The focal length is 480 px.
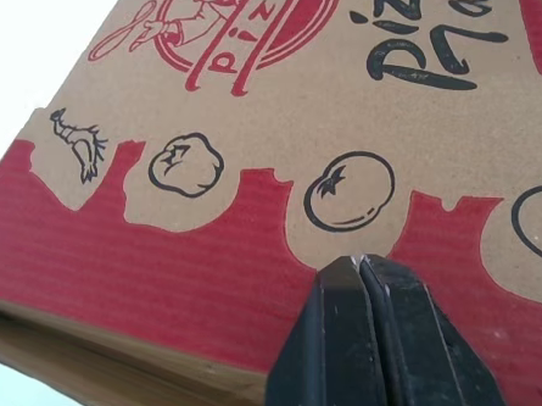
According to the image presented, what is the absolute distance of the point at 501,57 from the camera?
0.120 metres

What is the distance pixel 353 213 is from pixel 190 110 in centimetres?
6.6

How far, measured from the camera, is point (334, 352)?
0.207 ft

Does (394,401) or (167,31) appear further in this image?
(167,31)

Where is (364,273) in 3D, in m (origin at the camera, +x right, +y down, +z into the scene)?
(0.017, 0.012, 0.083)

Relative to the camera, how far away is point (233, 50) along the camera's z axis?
15.8 cm

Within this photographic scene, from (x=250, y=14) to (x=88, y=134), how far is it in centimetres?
6.6

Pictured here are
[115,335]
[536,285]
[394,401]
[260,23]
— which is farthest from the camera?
[260,23]

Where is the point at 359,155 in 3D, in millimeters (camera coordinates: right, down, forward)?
(22, -12, 119)

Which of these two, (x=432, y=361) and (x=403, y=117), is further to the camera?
(x=403, y=117)

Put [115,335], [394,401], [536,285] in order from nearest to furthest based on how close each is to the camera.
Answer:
[394,401] → [536,285] → [115,335]

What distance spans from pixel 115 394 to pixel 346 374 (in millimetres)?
84

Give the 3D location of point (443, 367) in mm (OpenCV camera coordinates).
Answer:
(23, 22, 61)

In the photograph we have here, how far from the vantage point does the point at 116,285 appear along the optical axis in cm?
12.5

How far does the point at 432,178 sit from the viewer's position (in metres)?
0.109

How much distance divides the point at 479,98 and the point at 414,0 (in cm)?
4.4

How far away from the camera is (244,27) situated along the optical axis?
0.162 m

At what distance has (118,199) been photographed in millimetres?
141

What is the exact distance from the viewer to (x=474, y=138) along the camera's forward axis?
0.362 ft

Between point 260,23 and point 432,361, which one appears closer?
point 432,361

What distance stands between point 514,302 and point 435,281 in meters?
0.016

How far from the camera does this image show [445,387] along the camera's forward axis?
58 millimetres

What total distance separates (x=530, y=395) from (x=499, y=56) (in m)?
0.084
